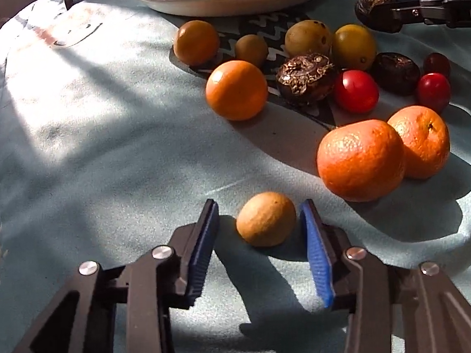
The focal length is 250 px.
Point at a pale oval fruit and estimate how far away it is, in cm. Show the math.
Location: (266, 220)
Endpoints: (246, 241), (289, 198)
Span in the image = √((289 - 246)² + (241 - 198)²) = 61 px
Actual span ≈ 2.7 cm
Depth = focal length · actual span / span in the image = 250 · 2.7 / 61 = 11.1 cm
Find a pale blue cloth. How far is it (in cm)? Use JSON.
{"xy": [80, 151], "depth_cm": 14.8}
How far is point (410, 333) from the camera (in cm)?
4.8
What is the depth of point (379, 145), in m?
0.102
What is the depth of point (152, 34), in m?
0.227
